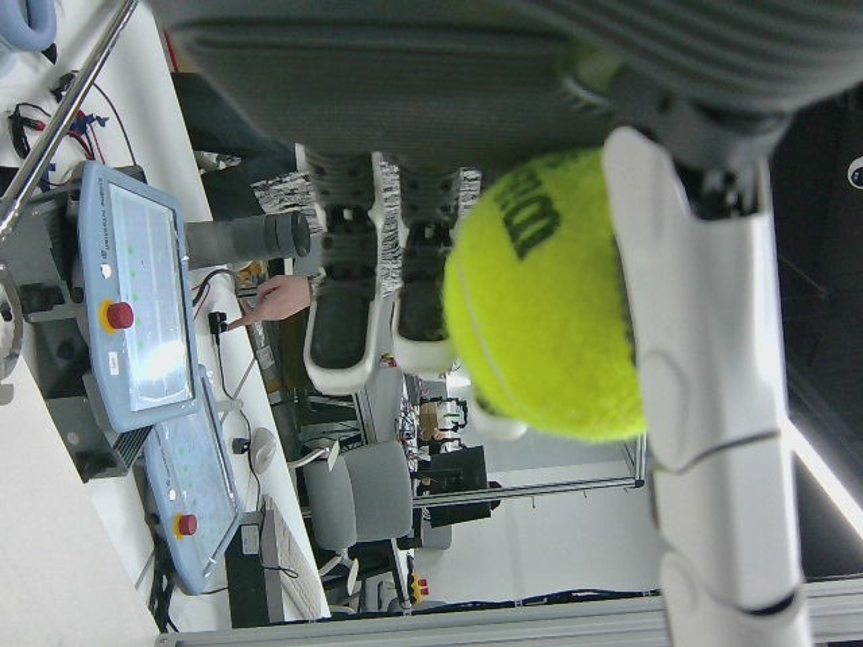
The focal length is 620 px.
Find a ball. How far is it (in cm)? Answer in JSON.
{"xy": [541, 295], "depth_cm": 9.9}
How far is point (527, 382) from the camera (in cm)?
10.5
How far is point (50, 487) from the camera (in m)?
0.582
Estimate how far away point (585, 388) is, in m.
0.101
